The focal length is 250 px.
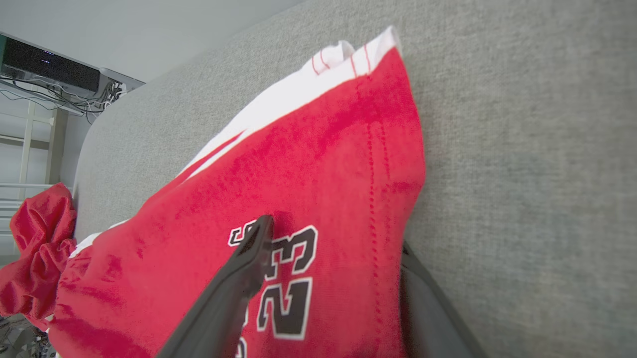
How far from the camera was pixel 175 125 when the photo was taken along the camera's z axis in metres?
0.21

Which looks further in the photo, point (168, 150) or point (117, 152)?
point (117, 152)

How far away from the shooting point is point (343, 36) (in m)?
0.13

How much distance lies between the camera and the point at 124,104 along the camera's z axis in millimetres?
320

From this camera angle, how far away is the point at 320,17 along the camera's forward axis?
0.466 feet

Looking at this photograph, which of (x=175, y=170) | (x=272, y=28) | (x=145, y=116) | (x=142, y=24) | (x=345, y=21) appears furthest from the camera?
(x=142, y=24)

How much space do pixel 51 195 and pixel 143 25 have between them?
21.44 inches

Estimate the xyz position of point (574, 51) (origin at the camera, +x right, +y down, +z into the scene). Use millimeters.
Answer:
(83, -47, 74)

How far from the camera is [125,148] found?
0.28 metres

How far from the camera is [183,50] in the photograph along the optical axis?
27.79 inches

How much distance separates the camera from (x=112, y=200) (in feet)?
0.88

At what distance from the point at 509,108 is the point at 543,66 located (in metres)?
0.02

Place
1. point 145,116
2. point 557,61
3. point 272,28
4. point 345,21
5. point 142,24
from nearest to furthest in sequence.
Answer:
point 557,61 → point 345,21 → point 272,28 → point 145,116 → point 142,24

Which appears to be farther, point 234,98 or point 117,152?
point 117,152

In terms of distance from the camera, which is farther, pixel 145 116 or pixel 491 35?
pixel 145 116

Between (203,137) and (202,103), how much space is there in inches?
1.32

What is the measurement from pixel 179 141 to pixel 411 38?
185mm

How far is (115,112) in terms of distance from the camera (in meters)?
0.34

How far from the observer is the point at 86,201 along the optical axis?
32.8 centimetres

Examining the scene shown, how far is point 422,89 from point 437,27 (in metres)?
0.03

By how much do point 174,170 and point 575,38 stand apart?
23.6cm

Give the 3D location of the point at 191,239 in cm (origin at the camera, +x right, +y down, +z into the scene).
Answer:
(-8.3, 2.7, 16.1)

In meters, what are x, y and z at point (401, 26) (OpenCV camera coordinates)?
(0.038, -0.078, 0.109)
